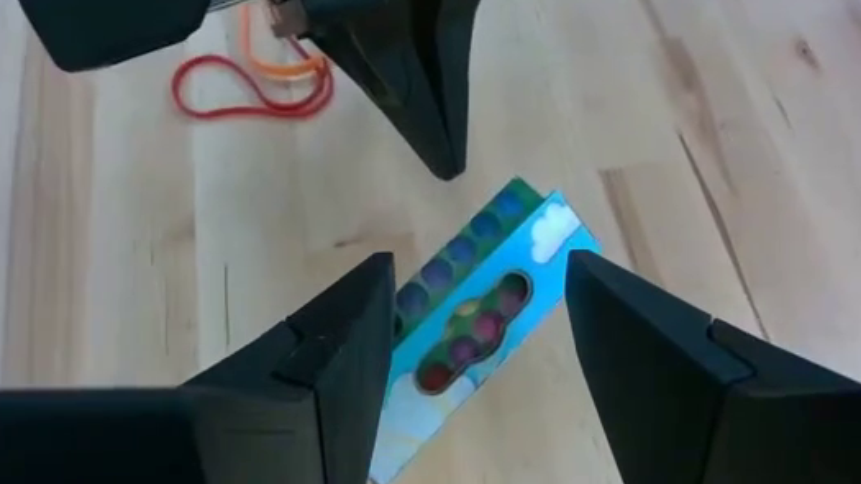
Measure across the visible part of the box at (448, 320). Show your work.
Physical size: about 2.8 cm
Edge pixels: (408, 282), (497, 367)
Size in pixels = sqrt((497 - 408)^2 + (367 - 282)^2) = 123 px
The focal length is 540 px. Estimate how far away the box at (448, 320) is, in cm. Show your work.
Depth = focal length * physical size / size in pixels = 540 * 2.8 / 123 = 12.3 cm
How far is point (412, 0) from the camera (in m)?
0.173
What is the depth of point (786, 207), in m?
0.237
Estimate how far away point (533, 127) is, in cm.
24.9
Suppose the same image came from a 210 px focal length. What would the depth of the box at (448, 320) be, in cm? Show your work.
Depth = focal length * physical size / size in pixels = 210 * 2.8 / 123 = 4.8 cm
